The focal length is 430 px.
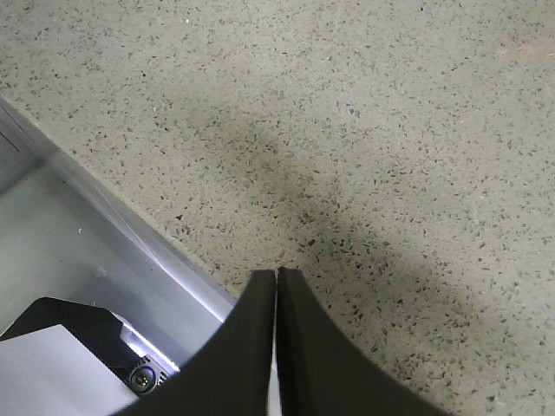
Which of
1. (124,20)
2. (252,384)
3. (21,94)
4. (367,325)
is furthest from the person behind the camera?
(124,20)

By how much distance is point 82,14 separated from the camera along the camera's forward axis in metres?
0.260

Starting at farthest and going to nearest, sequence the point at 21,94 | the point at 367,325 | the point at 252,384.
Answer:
1. the point at 21,94
2. the point at 367,325
3. the point at 252,384

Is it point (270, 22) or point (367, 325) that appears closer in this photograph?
point (367, 325)

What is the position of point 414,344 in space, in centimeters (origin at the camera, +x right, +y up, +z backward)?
(6.1, -6.4, -18.8)

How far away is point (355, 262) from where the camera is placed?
0.201m

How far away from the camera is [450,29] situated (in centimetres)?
26.6

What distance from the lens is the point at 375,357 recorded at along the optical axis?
18.5cm

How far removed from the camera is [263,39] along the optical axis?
10.15 inches

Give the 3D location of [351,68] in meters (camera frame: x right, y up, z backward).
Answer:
(0.045, 0.076, -0.251)

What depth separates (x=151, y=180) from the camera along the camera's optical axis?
0.216 m

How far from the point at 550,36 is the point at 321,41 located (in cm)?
14.3

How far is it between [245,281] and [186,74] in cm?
12.5

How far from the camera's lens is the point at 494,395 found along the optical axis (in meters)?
0.180

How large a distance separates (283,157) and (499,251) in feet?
0.378

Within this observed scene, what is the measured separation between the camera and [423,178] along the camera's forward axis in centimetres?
22.2

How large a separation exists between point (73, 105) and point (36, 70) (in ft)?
0.110

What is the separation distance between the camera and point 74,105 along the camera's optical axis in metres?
0.234

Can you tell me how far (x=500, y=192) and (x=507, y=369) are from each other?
8.5cm

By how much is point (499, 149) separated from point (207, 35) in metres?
0.178

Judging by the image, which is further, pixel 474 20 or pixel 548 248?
pixel 474 20

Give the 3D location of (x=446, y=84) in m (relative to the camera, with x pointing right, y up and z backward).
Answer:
(0.099, 0.065, -0.248)
